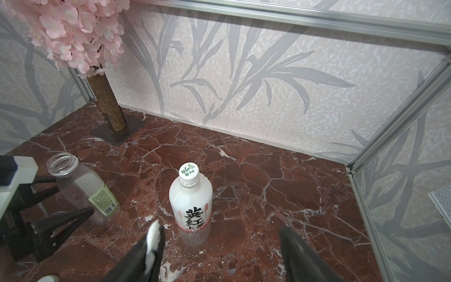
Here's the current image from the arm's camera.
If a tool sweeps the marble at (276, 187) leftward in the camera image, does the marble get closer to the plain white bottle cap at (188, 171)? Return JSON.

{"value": "yes"}

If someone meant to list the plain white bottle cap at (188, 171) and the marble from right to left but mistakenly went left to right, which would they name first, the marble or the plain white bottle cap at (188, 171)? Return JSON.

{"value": "the plain white bottle cap"}

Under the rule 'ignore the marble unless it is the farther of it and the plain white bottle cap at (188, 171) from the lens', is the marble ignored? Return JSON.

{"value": "no"}

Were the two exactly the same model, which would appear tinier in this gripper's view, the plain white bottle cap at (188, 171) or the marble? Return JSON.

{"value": "the marble"}

